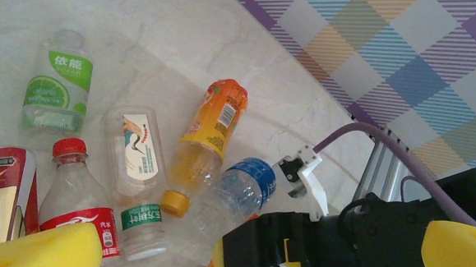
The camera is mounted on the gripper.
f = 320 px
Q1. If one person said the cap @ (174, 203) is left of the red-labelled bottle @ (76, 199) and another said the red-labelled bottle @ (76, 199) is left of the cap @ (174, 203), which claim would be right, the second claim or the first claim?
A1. the second claim

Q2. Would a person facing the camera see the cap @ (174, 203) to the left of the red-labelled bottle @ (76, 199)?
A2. yes

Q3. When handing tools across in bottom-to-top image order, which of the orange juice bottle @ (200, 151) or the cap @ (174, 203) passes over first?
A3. the cap

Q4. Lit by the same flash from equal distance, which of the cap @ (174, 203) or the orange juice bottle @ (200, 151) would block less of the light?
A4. the cap

